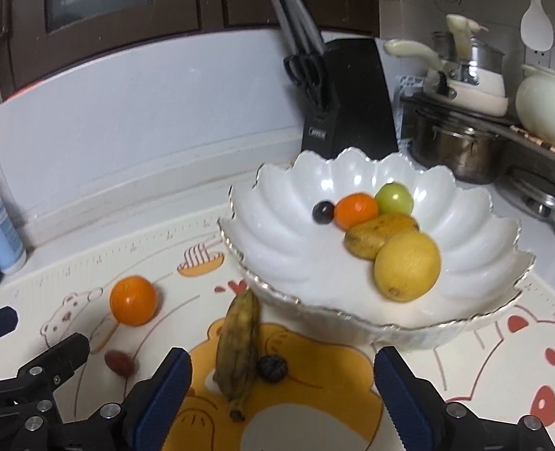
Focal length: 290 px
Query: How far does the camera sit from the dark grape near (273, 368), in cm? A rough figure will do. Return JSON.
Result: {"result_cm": 18}
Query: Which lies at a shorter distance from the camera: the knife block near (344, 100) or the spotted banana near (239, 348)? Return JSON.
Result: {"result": "spotted banana"}
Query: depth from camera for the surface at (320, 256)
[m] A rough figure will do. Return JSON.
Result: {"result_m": 0.29}
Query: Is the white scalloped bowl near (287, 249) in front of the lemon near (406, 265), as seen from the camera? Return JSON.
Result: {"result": false}
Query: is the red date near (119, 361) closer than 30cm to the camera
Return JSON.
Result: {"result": true}
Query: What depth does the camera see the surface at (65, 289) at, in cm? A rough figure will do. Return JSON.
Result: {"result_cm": 28}
